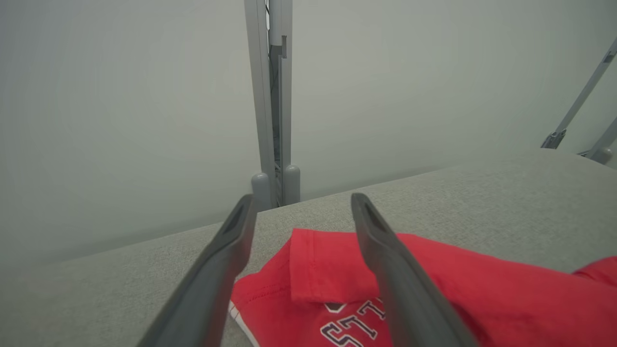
point (267, 58)/point (295, 217) closer to camera ... point (295, 217)
point (494, 131)/point (319, 55) closer to camera ... point (319, 55)
point (45, 172)/point (214, 257) closer to camera ... point (214, 257)
depth at point (316, 143) ... 55 centimetres
distance between point (45, 172) and point (295, 217) ... 45 centimetres
